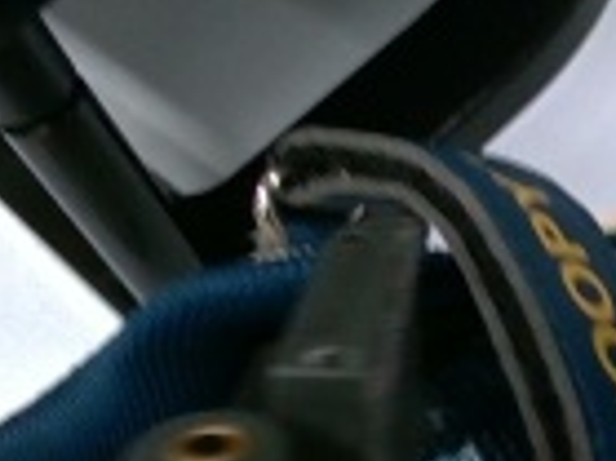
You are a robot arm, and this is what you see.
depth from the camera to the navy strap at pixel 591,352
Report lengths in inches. 3.4 inches
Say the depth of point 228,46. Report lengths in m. 0.286 meters
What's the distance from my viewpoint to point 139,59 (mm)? 296 millimeters
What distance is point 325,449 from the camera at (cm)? 7.3 centimeters
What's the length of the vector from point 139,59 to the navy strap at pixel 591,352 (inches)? 9.1 inches
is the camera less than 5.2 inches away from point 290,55 no
